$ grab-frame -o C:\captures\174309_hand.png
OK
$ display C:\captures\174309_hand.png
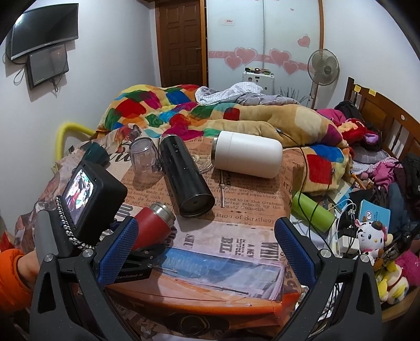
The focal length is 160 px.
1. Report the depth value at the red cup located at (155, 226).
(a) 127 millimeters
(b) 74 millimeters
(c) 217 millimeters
(c)
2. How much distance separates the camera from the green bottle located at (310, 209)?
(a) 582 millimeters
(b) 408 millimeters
(b)
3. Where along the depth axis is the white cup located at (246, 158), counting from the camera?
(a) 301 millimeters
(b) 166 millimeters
(a)
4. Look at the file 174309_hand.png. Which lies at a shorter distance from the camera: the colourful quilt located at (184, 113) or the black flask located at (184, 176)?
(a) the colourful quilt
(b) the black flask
(b)
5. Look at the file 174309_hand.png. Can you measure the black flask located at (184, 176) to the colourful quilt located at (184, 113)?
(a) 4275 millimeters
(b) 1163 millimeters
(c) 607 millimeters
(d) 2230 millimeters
(c)
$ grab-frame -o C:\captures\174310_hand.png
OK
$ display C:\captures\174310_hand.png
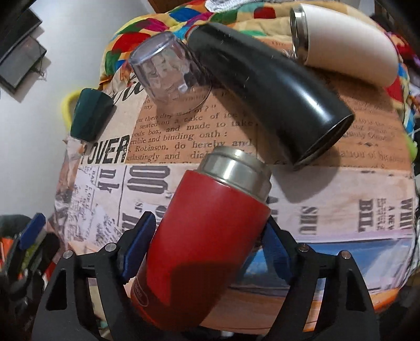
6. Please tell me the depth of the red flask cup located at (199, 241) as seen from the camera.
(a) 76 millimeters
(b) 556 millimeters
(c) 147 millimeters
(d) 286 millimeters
(a)
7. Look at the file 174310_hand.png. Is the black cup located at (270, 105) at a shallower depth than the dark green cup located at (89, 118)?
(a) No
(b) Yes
(b)
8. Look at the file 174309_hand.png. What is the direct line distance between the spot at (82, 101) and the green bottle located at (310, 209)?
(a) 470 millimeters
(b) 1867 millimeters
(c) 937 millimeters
(b)
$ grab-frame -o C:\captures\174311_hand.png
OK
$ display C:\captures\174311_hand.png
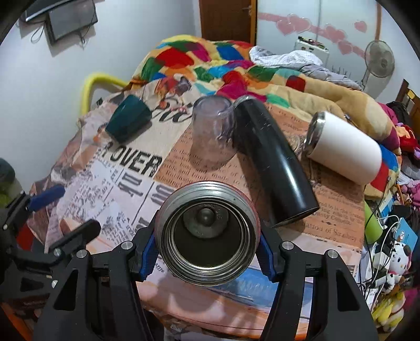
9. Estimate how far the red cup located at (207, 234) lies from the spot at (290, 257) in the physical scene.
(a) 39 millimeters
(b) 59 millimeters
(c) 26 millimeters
(b)
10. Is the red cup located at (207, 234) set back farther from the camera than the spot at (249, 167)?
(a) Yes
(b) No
(b)
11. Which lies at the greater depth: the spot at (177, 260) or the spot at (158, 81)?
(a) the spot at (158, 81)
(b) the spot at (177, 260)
(a)
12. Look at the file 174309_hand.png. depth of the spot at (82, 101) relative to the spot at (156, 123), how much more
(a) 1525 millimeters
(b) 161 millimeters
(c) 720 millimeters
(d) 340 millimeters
(d)
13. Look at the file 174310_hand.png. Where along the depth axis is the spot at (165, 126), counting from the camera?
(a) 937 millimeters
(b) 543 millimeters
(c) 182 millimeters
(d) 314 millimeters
(c)
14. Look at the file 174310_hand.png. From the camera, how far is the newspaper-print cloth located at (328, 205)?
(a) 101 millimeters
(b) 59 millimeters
(a)
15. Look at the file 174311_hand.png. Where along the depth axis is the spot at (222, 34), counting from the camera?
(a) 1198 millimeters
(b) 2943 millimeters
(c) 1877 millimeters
(c)
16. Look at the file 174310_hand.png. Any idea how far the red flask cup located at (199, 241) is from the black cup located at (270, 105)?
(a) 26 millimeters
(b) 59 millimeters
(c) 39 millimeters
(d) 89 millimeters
(d)
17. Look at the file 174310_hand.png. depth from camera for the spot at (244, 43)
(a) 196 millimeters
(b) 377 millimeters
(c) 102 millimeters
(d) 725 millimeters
(c)
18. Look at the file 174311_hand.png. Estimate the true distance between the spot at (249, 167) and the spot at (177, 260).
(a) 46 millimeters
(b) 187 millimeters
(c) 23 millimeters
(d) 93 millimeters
(b)
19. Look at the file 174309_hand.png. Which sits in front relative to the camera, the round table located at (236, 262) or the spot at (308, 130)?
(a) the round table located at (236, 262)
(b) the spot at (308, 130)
(a)
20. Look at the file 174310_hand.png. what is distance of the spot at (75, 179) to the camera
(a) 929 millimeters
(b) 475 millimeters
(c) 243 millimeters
(c)
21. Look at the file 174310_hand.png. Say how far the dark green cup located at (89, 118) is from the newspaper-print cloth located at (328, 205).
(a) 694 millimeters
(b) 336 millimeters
(b)
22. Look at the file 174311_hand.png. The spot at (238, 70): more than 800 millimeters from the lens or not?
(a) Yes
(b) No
(b)
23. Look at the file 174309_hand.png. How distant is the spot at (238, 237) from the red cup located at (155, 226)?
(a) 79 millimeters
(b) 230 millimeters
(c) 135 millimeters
(c)
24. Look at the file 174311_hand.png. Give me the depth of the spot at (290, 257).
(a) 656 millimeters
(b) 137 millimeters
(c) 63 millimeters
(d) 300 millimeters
(c)
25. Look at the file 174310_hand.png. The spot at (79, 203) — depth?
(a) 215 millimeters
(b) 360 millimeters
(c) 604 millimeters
(a)
